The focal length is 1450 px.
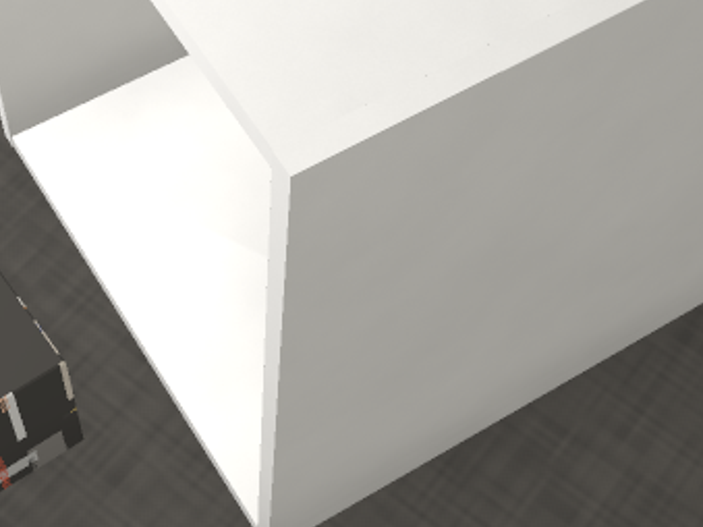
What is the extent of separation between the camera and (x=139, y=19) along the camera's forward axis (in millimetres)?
626

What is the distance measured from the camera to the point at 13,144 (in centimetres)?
64.3

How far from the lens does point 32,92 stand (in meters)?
0.622

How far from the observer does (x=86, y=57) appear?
2.050ft

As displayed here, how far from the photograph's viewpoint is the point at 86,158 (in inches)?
25.01

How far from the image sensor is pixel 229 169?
638 mm

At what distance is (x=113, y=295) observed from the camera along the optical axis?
602mm
